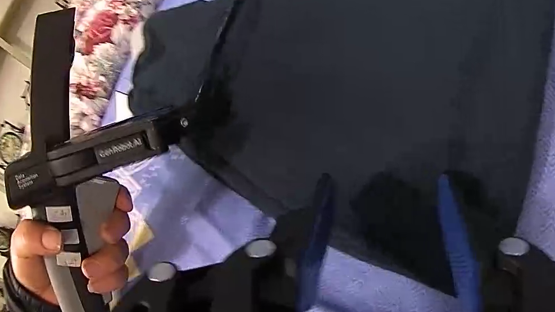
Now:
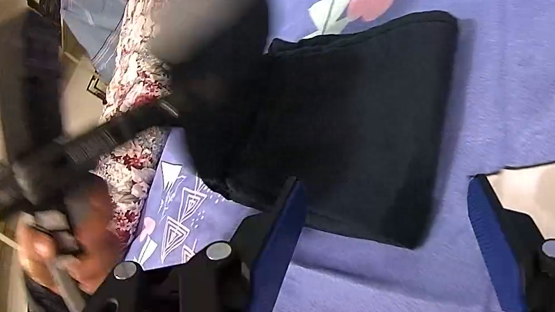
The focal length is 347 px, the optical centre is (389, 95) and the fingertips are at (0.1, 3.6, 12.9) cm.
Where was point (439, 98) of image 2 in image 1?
[539, 80]
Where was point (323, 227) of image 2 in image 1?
[346, 248]
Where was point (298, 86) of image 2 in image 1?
[308, 29]
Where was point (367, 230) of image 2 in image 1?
[407, 262]
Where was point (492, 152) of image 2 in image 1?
out of view
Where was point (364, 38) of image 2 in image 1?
out of view
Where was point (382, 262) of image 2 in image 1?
out of view
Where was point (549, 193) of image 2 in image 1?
out of view
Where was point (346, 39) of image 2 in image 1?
out of view
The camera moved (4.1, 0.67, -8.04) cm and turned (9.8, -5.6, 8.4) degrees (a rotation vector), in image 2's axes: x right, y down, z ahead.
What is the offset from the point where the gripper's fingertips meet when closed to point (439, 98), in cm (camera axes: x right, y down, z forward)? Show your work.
In image 1: (539, 80)
Lens distortion: small
Corrected for the turn = (539, 80) rotated by (-9.8, 5.6, -8.4) degrees = (582, 115)
Shift in x = 582 - 439 = 143 px
Pixels from centre = 582 - 389 = 193 px
Depth = (focal length * move right - pixels from centre * move ahead) / shift = (347 * 4.1 - 193 * (-8.04)) / 143 = (1422.7 - (-1551.72)) / 143 = 2974.42 / 143 = 20.8 cm
Right of the camera = (x - centre x) * depth / focal length = (439 - 389) * 20.8 / 347 = 3.0 cm
Down from the camera = (y - centre y) * depth / focal length = (98 - 95) * 20.8 / 347 = 0.2 cm
Offset = (right, down, depth) - fingertips = (3.0, 0.2, 20.8) - (0.1, 3.6, 12.9) = (2.9, -3.4, 7.9) cm
Between the fingers? no
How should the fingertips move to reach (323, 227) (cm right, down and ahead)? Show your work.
In image 1: (346, 248)
Lens distortion: large, but it mostly cancels out here
Corrected for the turn = (346, 248) rotated by (-9.8, 5.6, -8.4) degrees = (407, 327)
Shift in y = 327 - 227 = 100 px
Pixels from centre = 327 - 95 = 232 px
Depth = (focal length * move down - pixels from centre * move ahead) / shift = (347 * 0.67 - 232 * (-8.04)) / 100 = (232.49 - (-1865.28)) / 100 = 2097.77 / 100 = 21.0 cm
Right of the camera ≈ -4.3 cm
Down from the camera ≈ 8.5 cm
Offset = (right, down, depth) - fingertips = (-4.3, 8.5, 21.0) - (0.1, 3.6, 12.9) = (-4.4, 4.9, 8.1) cm
Between the fingers? no
